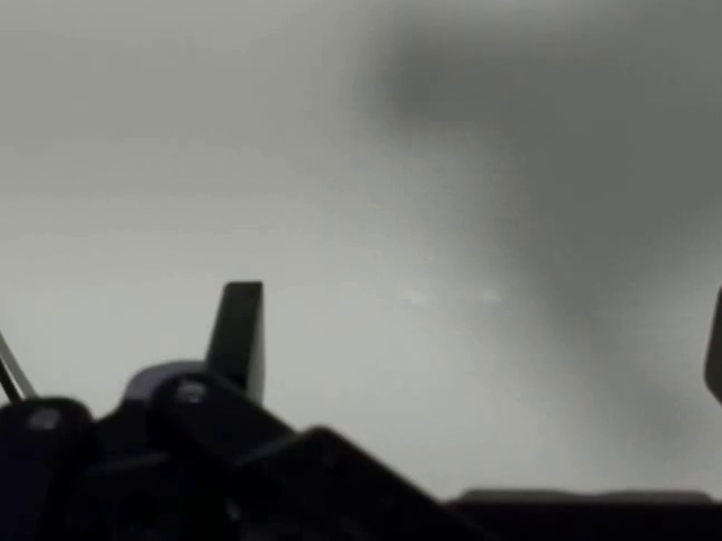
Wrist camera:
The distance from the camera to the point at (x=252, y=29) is 11.9 in.
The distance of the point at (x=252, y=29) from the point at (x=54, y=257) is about 4.4 in.
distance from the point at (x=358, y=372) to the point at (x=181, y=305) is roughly 2.7 in
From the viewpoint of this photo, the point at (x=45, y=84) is 12.3 in away.
